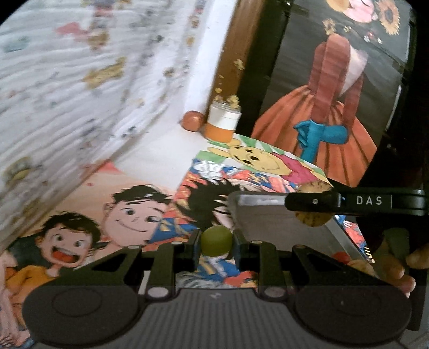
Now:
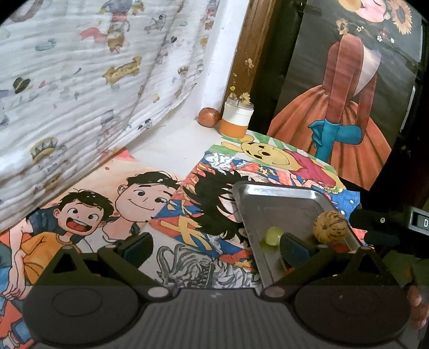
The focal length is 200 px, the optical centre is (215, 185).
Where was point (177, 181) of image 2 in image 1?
[167, 195]
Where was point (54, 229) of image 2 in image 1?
[39, 262]
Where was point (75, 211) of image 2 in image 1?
[60, 238]
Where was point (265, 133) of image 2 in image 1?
[250, 135]
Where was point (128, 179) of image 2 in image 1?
[114, 196]
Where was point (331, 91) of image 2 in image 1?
[317, 91]
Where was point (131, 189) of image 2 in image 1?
[118, 208]
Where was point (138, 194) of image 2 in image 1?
[127, 213]
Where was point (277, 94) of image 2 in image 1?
[262, 95]
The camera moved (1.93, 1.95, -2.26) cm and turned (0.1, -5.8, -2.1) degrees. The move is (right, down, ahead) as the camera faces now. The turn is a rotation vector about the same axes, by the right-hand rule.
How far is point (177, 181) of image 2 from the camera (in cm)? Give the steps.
Same point in image 1: (167, 195)
Lens distortion: small
With the camera's turn undone = (167, 195) rotated by (-0.1, 5.8, 2.1) degrees = (188, 194)
Disparity in y = 194 - 181 = 13 px
Pixels from centre = 194 - 185 = 9 px
Depth = (focal length * move down - pixels from centre * move ahead) / disparity = (200 * 1.95 - 9 * (-2.26)) / 13 = (390 - (-20.34)) / 13 = 410.34 / 13 = 31.6 cm
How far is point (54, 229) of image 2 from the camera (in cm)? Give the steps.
Same point in image 1: (39, 262)
Lens distortion: too large to triangulate
Estimated depth: about 16.5 cm
